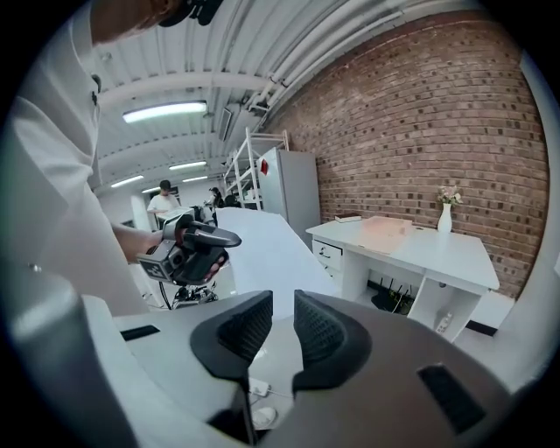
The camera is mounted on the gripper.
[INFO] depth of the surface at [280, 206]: 1.52 metres
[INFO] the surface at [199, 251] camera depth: 0.23 metres
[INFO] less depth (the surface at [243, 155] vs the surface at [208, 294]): the surface at [208, 294]
